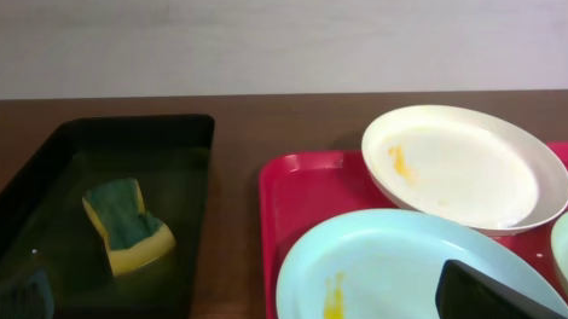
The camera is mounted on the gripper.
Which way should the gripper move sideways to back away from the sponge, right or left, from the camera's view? Right
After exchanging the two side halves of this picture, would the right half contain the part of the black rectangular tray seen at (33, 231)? Yes
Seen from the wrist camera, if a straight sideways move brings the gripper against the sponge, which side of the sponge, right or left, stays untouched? Left
